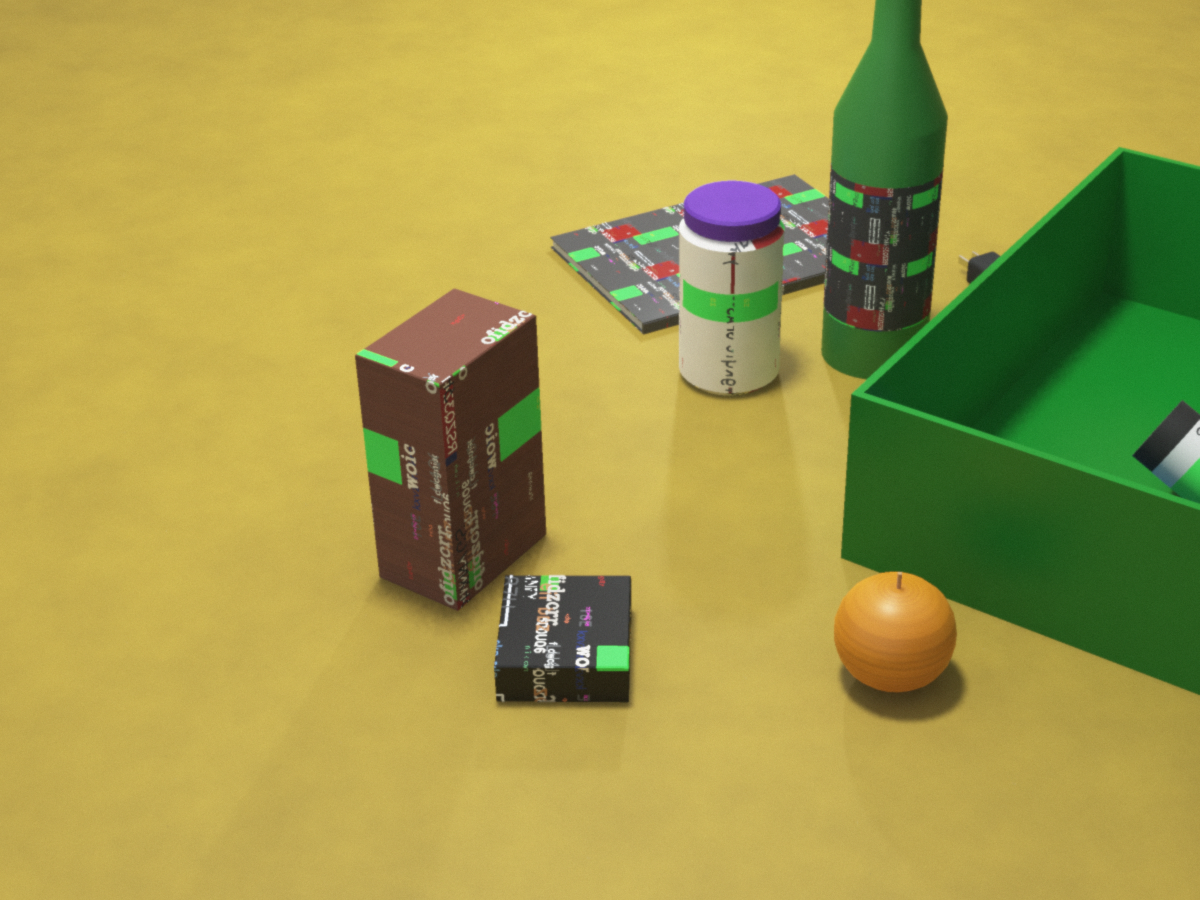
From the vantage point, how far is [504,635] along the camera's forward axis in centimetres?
105.9

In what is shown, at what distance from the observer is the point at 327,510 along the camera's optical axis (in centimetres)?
120.9

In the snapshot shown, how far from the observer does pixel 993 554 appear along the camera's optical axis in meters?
1.083

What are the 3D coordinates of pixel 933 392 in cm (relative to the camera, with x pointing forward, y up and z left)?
(118.4, 3.6, -21.1)

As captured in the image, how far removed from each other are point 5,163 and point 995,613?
100.2cm

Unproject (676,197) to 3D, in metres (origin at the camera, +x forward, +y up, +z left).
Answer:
(1.571, 0.212, -0.064)

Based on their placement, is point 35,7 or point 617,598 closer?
point 617,598

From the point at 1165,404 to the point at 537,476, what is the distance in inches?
17.75

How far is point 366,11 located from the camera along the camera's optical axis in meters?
1.942

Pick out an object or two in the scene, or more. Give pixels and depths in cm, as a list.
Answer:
- box [564,639]: 105.5 cm

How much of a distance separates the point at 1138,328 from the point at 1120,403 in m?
0.107

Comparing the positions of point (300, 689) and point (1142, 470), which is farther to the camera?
point (1142, 470)

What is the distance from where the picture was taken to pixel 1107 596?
1.049 meters

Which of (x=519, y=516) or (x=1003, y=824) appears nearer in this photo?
(x=1003, y=824)

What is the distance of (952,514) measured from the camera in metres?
1.087

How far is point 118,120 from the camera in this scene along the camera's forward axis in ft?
5.665

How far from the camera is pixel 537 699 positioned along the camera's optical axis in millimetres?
1050

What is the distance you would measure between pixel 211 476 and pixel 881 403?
45.4 cm
